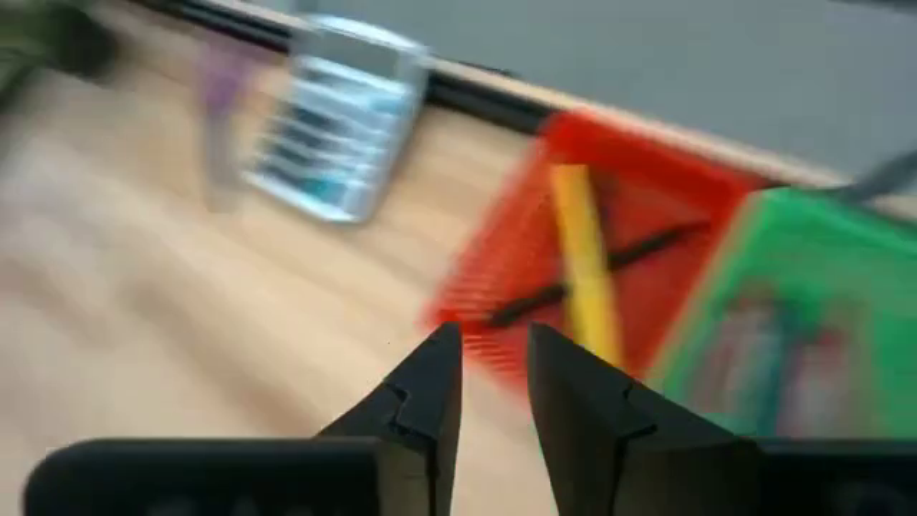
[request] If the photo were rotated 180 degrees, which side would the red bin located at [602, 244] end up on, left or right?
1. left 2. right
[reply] 1
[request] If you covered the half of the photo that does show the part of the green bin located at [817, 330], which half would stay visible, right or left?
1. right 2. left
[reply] 2
